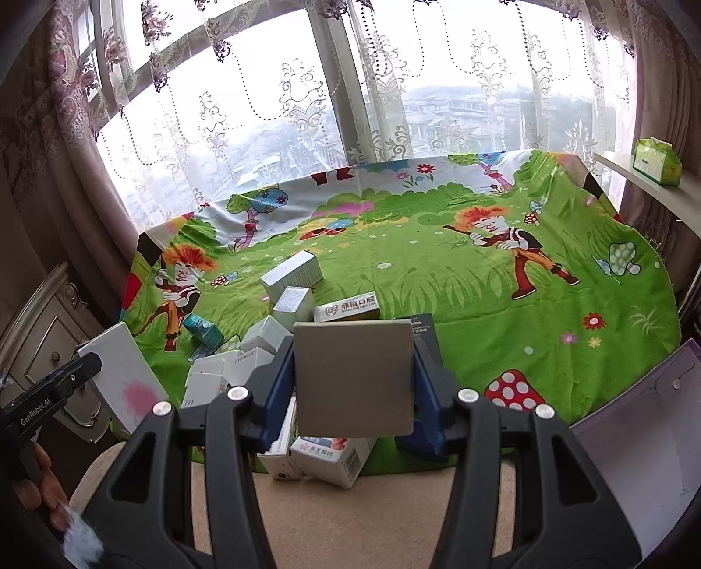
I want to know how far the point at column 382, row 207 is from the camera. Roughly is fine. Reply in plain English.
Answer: Around 22 inches.
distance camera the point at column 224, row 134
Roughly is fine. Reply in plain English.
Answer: It's about 23 inches away.
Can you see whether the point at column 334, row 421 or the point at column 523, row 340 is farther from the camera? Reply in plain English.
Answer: The point at column 523, row 340, it's more distant.
